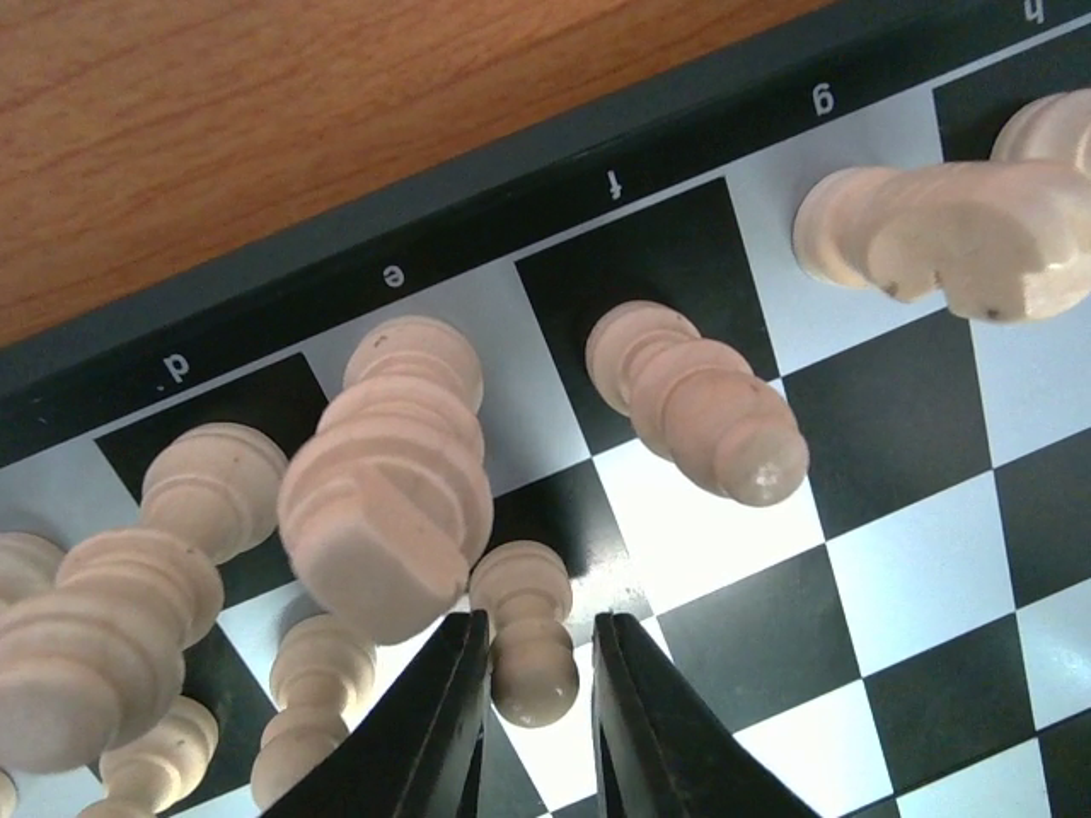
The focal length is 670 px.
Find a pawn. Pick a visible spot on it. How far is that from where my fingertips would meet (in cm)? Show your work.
Where the fingertips would meet: pixel (544, 652), depth ~ 9.5 cm
Pawn: pixel (520, 587), depth ~ 9.8 cm
Forward = object depth - fingertip depth = 9.8 - 9.5 = 0.3 cm
Right of the fingertips ~ -0.3 cm
Down from the fingertips ~ -0.9 cm
Distance = sqrt(forward**2 + right**2 + down**2) = sqrt(0.3**2 + (-0.3)**2 + (-0.9)**2) = 1.0 cm
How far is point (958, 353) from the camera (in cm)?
10.5
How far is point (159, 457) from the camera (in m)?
0.09
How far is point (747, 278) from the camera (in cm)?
9.6
